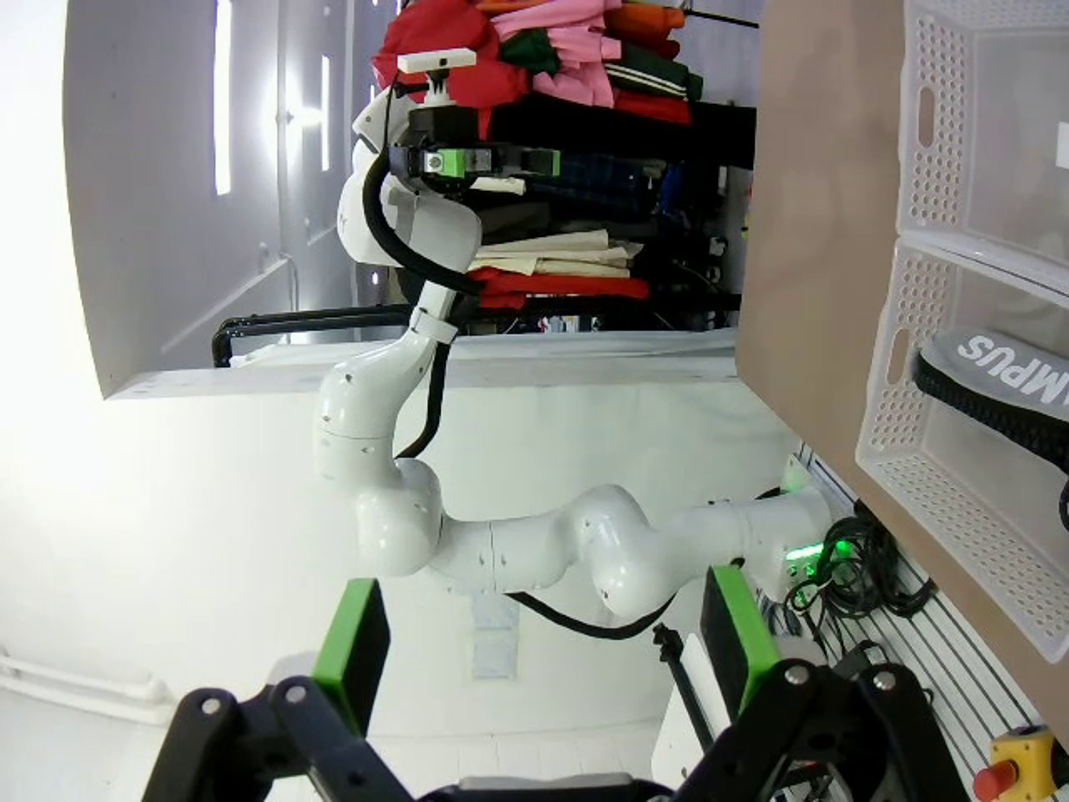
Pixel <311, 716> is 44.4 cm above the tabletop.
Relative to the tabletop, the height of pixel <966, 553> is 6.0 cm.
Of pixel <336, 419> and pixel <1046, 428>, pixel <336, 419> is higher.
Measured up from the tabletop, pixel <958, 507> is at 2.4 cm.
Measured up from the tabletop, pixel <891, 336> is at 6.1 cm.
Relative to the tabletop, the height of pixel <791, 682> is 36.1 cm.
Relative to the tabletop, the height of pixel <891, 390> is 4.9 cm.
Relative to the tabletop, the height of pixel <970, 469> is 0.0 cm.
